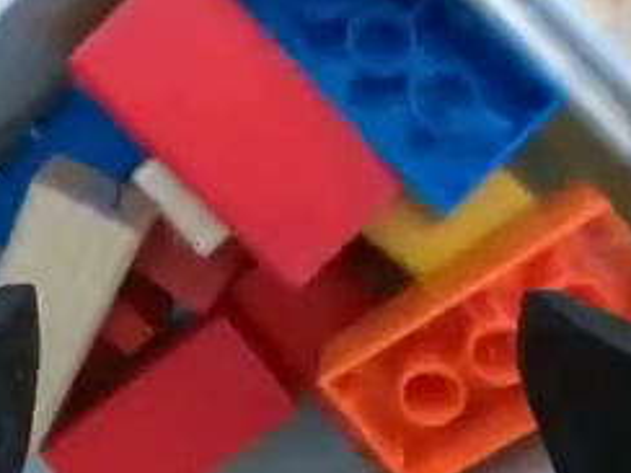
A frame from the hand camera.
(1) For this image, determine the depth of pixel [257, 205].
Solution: About 0.152 m
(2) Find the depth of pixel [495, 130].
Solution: About 0.160 m
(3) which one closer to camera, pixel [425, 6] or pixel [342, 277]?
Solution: Pixel [425, 6]
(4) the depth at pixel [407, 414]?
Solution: About 0.173 m
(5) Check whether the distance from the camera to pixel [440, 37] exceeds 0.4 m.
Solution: No
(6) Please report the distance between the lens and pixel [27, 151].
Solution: About 0.182 m
